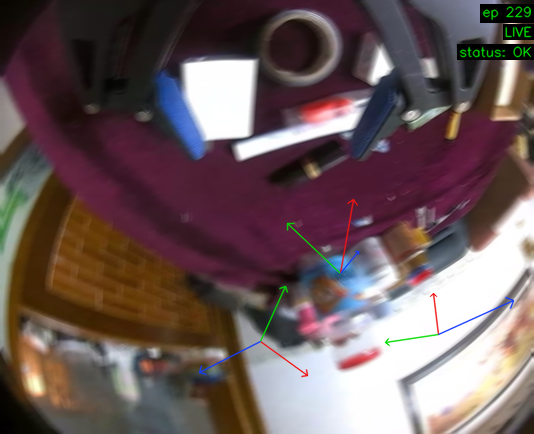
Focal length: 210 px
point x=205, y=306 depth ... 1087 millimetres.
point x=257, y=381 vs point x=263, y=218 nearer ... Point x=263, y=218.
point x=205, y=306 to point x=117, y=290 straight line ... 637 millimetres.
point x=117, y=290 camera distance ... 531 millimetres.
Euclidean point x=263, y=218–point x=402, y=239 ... 299 millimetres.
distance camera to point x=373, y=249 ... 374 millimetres.
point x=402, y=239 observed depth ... 366 millimetres.
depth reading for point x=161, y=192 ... 180 millimetres.
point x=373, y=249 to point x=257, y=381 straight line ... 1606 millimetres.
